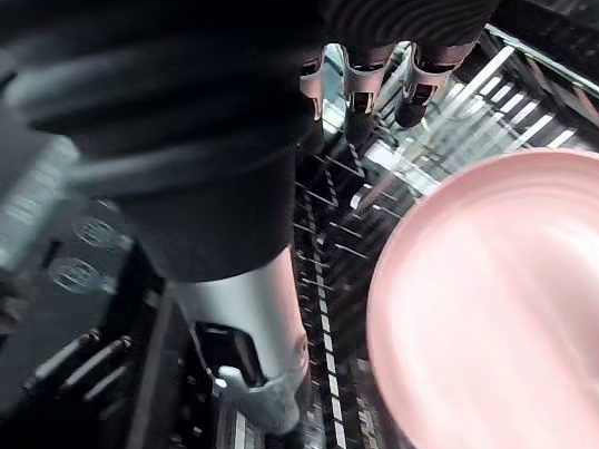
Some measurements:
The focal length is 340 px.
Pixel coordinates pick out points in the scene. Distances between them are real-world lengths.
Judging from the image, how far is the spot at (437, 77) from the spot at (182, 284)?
0.136 metres
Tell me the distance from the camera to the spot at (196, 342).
0.071 metres
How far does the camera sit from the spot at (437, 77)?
0.143 metres
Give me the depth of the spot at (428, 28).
0.070 metres
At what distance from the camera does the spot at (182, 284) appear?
0.061 metres
